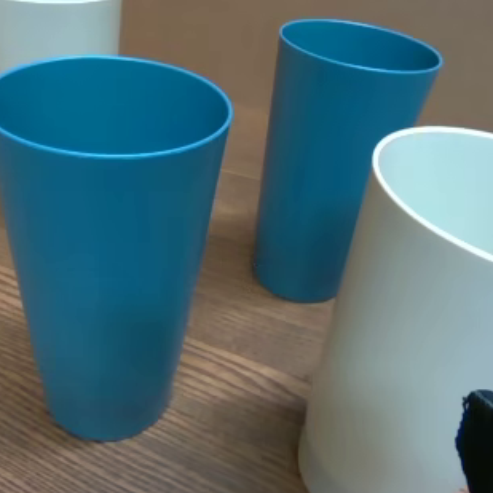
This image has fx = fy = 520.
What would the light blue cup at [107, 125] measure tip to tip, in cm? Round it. 16 centimeters
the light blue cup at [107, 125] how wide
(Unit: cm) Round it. 7 centimeters
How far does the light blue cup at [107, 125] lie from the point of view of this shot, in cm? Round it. 24 centimeters
